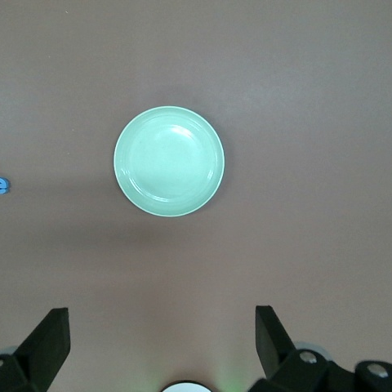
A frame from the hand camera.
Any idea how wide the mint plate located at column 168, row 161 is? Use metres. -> 0.199 m
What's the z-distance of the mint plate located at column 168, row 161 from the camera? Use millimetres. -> 586 mm
